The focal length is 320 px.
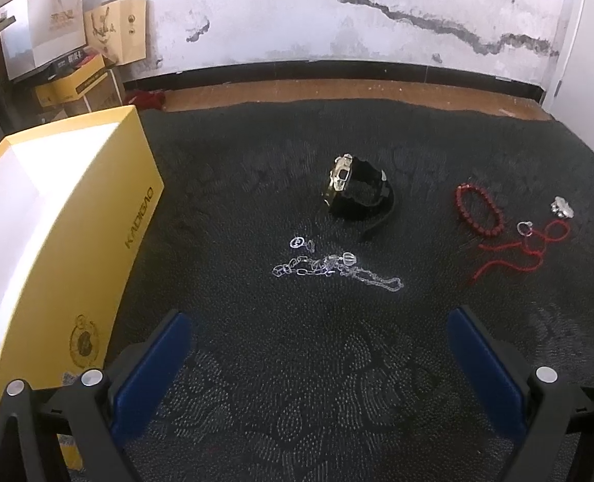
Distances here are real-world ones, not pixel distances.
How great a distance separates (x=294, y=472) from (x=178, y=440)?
8.3cm

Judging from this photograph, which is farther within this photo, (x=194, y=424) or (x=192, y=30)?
(x=192, y=30)

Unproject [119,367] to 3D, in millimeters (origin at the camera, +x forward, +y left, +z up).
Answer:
(75, 52, -37)

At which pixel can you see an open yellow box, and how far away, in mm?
[74, 273], 184 mm

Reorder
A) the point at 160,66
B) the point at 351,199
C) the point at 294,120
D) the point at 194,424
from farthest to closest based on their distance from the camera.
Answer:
the point at 160,66 → the point at 294,120 → the point at 351,199 → the point at 194,424

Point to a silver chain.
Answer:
(334, 267)

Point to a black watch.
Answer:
[359,191]

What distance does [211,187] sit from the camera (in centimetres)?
33.4

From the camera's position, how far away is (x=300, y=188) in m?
0.327

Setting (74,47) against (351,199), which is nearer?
(351,199)

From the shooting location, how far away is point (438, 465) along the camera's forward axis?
15.9 cm

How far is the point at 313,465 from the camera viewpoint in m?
0.170

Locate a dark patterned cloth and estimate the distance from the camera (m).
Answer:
[315,401], 0.198 m

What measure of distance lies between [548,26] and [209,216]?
201.8cm

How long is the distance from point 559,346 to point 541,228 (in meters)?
0.144

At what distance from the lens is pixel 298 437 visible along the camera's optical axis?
183mm

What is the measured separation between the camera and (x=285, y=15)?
1211mm

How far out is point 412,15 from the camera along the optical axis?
45.82 inches

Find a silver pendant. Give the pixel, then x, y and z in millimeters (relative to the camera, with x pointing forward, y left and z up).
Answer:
(561, 207), at (284, -324, 36)

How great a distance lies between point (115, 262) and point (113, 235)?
2.3cm

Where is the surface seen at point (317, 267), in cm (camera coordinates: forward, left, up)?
(26.7, -1.7, -2.2)

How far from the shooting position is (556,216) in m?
0.286

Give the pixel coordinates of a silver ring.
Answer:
(524, 228)
